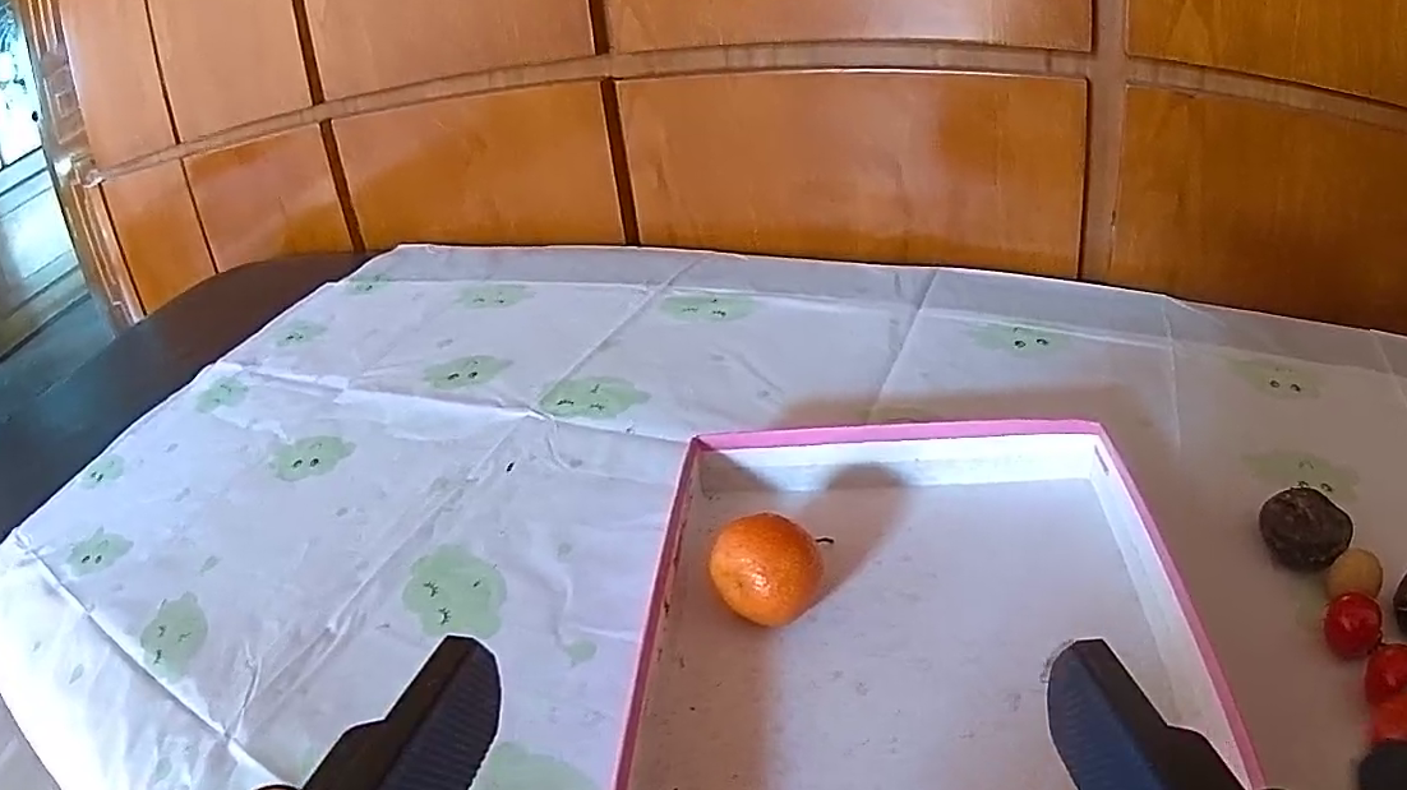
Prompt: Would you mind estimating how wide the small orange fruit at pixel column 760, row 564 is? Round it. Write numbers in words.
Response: Four centimetres

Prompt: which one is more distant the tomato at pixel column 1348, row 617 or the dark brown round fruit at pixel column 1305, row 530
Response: The dark brown round fruit

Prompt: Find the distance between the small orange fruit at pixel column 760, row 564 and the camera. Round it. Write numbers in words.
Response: Twenty-seven centimetres

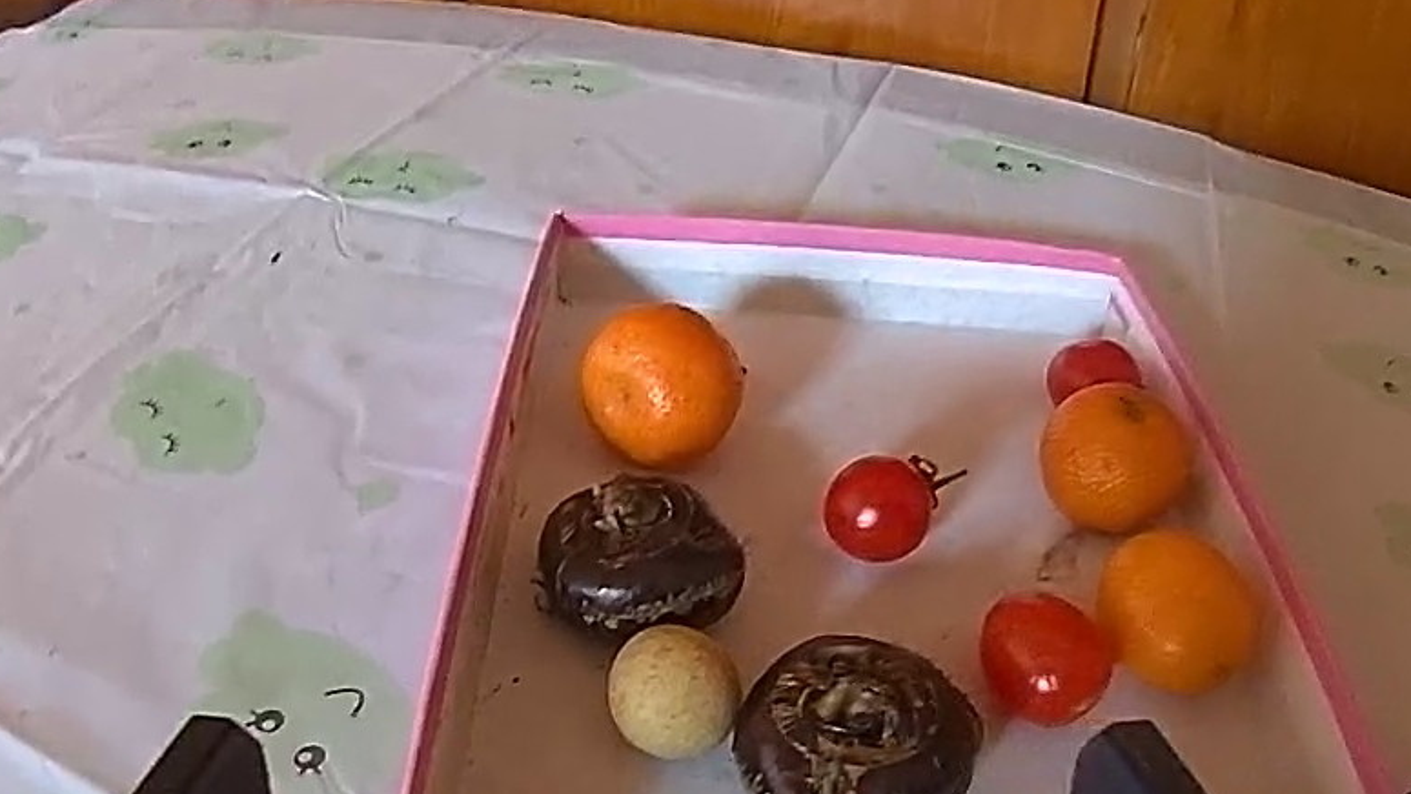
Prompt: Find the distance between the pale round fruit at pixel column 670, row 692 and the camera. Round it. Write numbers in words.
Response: Twenty-one centimetres

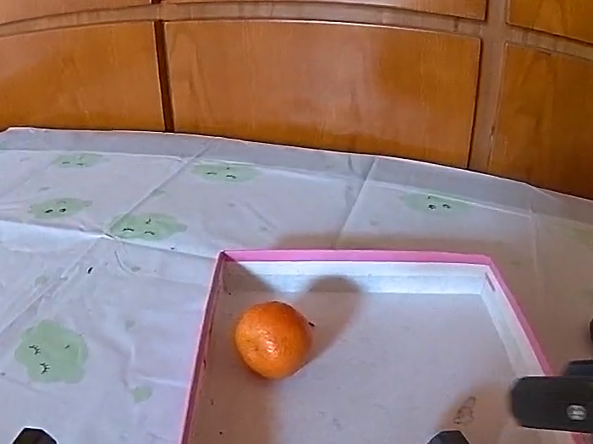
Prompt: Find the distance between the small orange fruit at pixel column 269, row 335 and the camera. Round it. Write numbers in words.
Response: Twenty-seven centimetres

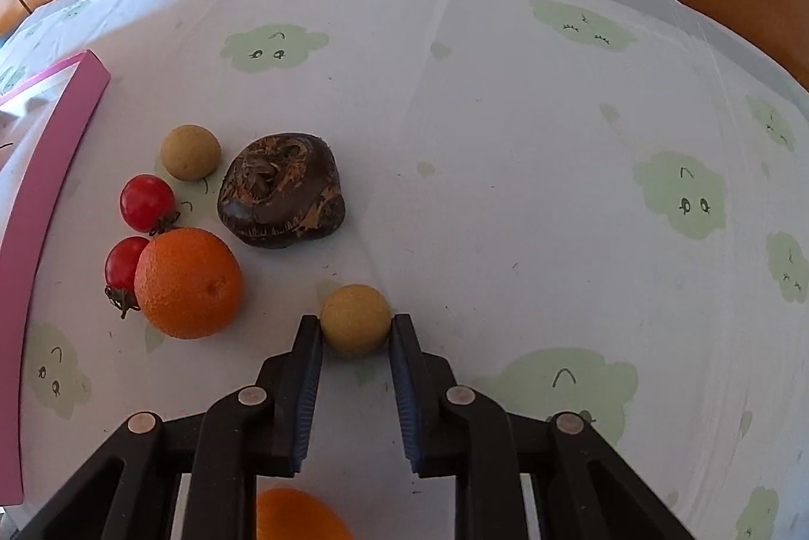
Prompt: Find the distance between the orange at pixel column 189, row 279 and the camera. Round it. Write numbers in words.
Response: Eleven centimetres

